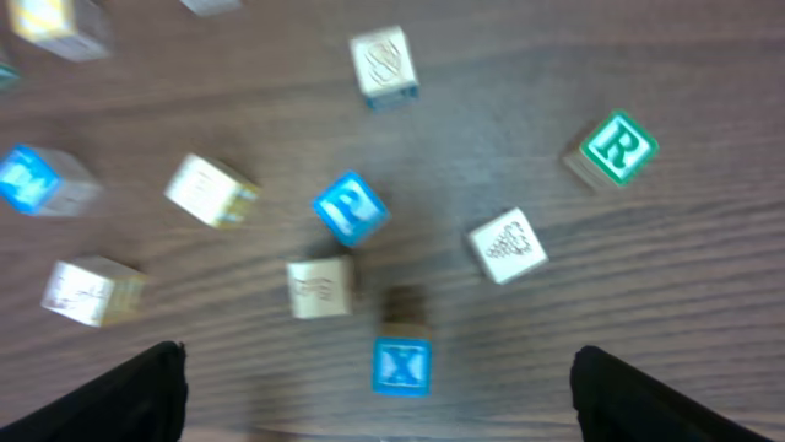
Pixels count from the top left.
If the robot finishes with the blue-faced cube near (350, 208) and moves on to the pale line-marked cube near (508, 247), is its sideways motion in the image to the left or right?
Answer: right
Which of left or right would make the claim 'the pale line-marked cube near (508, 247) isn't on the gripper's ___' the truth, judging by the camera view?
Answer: left
